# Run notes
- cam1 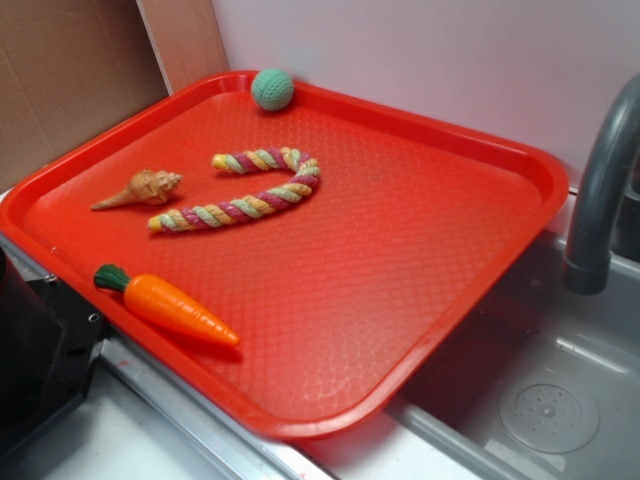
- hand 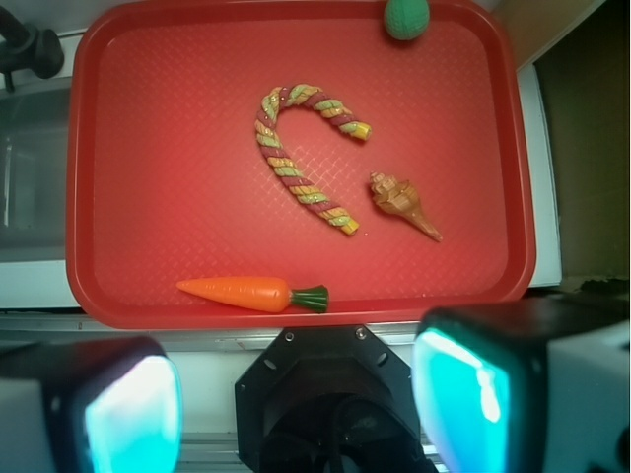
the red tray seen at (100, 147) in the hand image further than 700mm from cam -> No.
